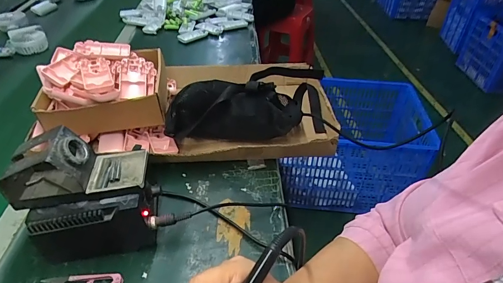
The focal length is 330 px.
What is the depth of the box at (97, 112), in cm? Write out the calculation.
Opposite edges: (30, 107), (166, 83)
Physical size ~ 26.6 cm
Size in the image = sqrt((166 - 30)**2 + (107 - 83)**2) = 138 px
Depth = focal length * physical size / size in the image = 330 * 26.6 / 138 = 63.6 cm
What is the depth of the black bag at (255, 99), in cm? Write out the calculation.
Opposite edges: (166, 111), (320, 106)
Physical size ~ 31.7 cm
Size in the image = sqrt((320 - 166)**2 + (111 - 106)**2) = 154 px
Depth = focal length * physical size / size in the image = 330 * 31.7 / 154 = 67.9 cm
